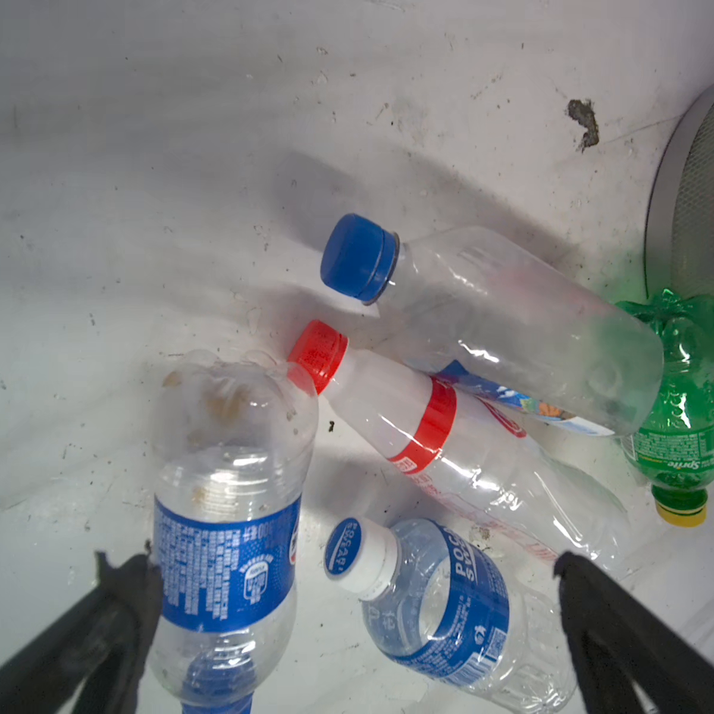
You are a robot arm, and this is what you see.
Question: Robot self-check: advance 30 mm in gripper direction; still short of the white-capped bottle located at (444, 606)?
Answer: yes

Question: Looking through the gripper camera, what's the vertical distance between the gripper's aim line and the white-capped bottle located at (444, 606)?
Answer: down: 95 mm

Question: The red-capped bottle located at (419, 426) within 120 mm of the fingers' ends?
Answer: yes

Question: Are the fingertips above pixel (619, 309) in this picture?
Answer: no

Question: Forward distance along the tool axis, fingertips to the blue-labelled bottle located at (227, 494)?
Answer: 39 mm

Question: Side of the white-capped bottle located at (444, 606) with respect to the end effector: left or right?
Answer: right

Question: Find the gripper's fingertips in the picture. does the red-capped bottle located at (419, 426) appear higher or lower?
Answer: higher

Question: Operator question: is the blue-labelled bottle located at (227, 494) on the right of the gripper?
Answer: no

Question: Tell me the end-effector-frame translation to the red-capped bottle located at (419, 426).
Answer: right: 25 mm, down: 22 mm and forward: 85 mm

